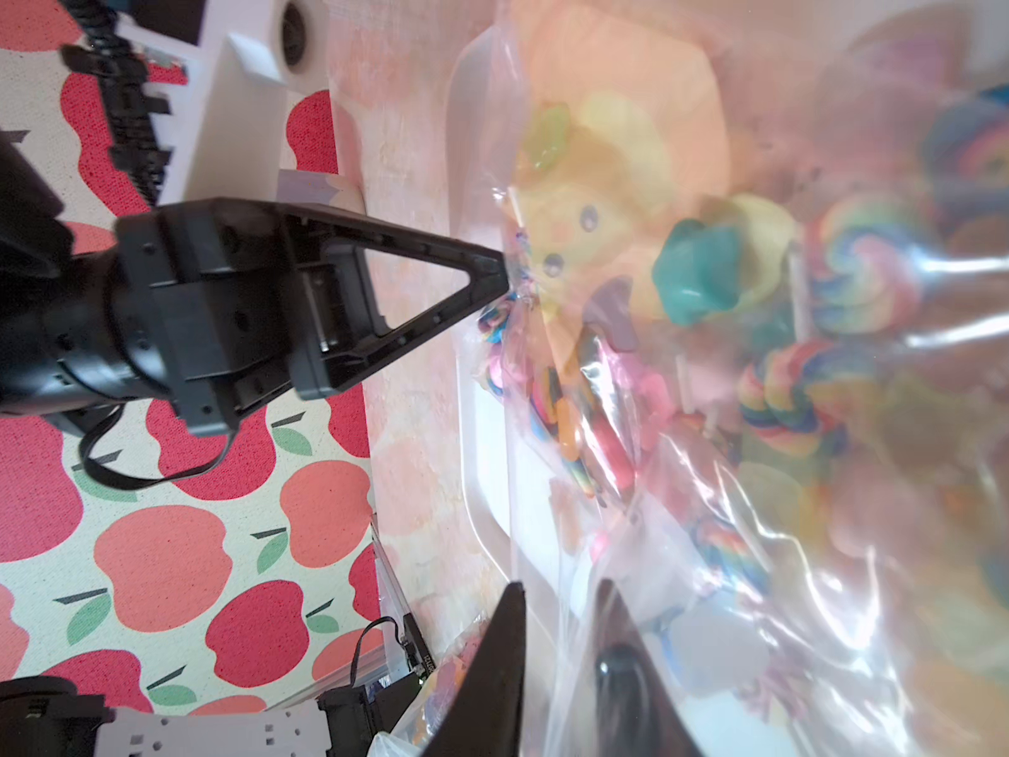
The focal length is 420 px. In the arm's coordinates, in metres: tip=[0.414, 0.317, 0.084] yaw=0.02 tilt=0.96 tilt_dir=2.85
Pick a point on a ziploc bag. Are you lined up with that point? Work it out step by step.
Ziploc bag: pixel (826, 351)
Where the gripper would land, going straight down: (696, 529)
Offset right in the image ≈ 0.029 m
Offset up in the image ≈ 0.053 m
Image right, in the arm's axes = (cos(yaw), sin(yaw)) = (cos(0.02), sin(0.02)) = (1.000, 0.020)
Image up, in the arm's axes = (-sin(yaw), cos(yaw)) = (-0.020, 1.000)
Move = offset right · image right + offset up · image up = 0.029 · (1.000, 0.020) + 0.053 · (-0.020, 1.000) = (0.028, 0.054) m
New position = tip + move = (0.414, 0.317) + (0.028, 0.054) = (0.442, 0.371) m
Length of the move = √(0.028² + 0.054²) = 0.061 m
Lined up (within 0.02 m)? 0.061 ≥ 0.02, so no
